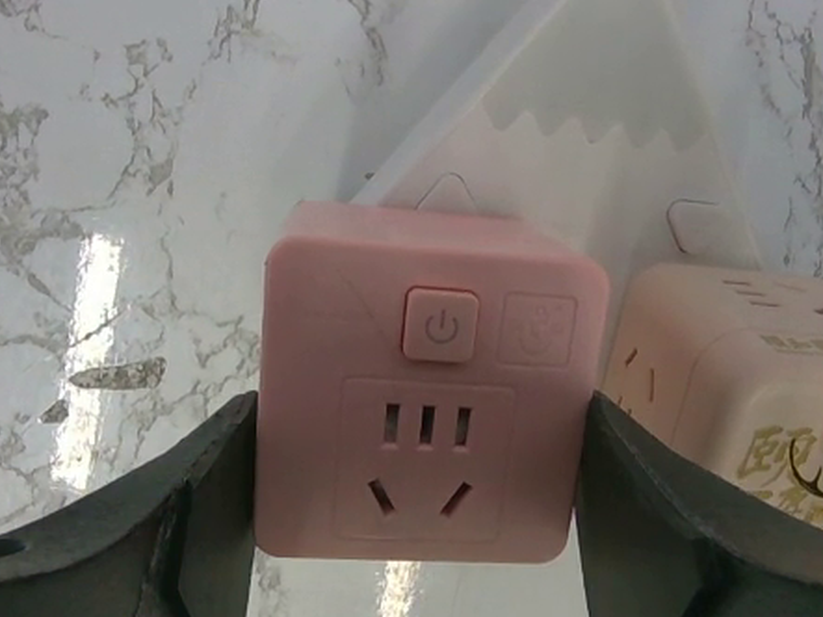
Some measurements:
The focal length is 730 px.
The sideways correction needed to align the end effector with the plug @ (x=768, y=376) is 64 millimetres right.
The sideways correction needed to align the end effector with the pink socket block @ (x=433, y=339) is 2 millimetres right.
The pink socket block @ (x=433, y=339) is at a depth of 121 millimetres.
